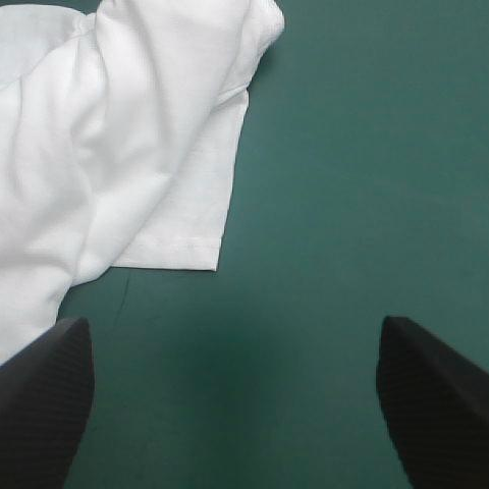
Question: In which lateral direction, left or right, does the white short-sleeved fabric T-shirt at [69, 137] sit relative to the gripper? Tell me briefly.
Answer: The answer is left.

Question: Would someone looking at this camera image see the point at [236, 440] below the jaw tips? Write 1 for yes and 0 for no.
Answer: 1.

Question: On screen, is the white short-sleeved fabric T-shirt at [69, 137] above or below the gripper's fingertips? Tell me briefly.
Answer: The white short-sleeved fabric T-shirt at [69, 137] appears above the gripper's fingertips in the camera image.

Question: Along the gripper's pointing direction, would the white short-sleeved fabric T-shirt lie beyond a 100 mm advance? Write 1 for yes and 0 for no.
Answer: 1

